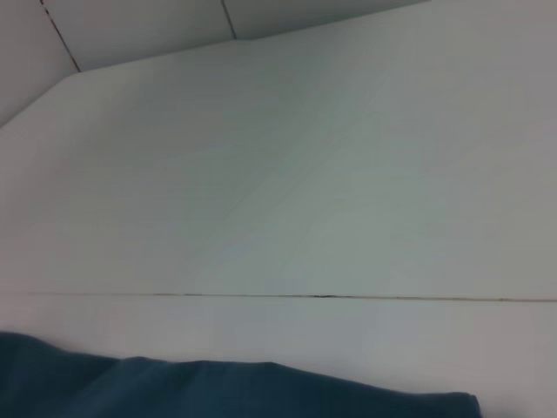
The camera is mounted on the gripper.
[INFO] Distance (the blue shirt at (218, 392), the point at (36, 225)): 37.4 cm
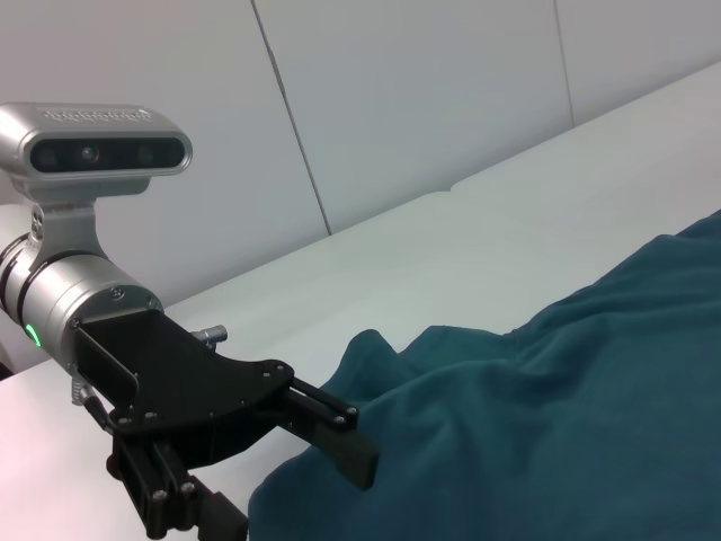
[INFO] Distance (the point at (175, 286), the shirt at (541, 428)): 54.6 cm
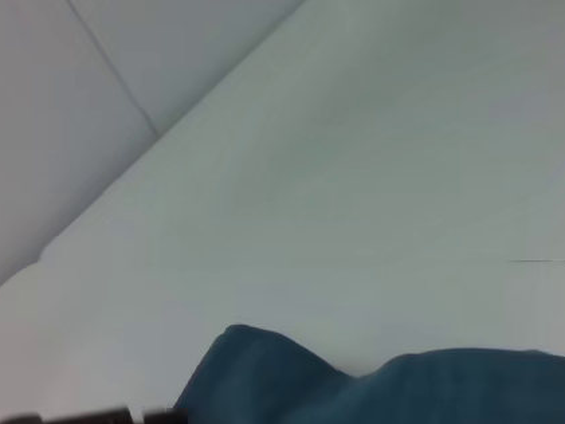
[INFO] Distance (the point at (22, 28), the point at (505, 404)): 69.4 cm
